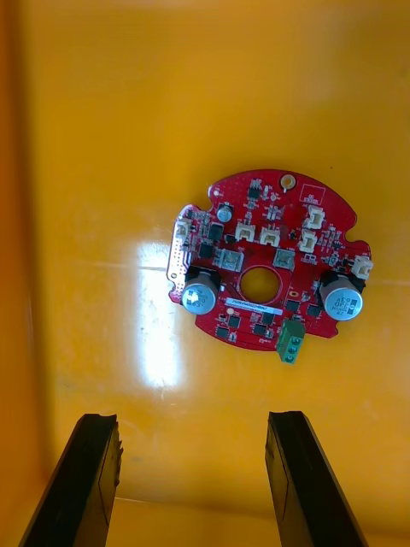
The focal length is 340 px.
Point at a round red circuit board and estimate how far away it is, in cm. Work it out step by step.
Pixel: (255, 247)
Edges: (173, 230), (362, 290)
Apparent size = √((362 − 173)² + (290 − 230)²) = 198 px
Actual size ≈ 8.8 cm
Depth = focal length × actual size / apparent size = 340 × 8.8 / 198 = 15.1 cm
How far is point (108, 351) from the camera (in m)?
0.189
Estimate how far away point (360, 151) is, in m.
0.150
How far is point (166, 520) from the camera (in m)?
0.200
